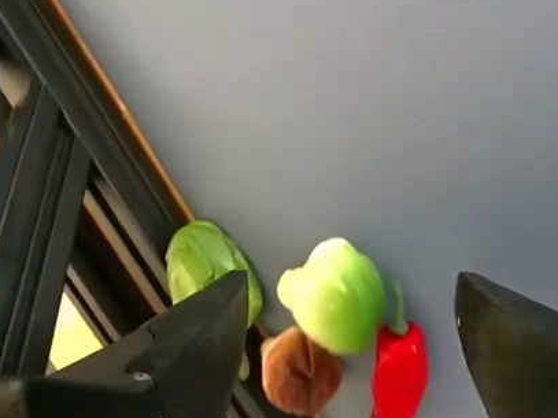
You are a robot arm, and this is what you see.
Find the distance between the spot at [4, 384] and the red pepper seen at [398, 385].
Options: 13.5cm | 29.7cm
13.5cm
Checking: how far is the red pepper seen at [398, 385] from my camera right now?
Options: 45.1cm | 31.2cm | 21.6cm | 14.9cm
14.9cm
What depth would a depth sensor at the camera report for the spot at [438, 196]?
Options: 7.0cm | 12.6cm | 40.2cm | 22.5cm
12.6cm
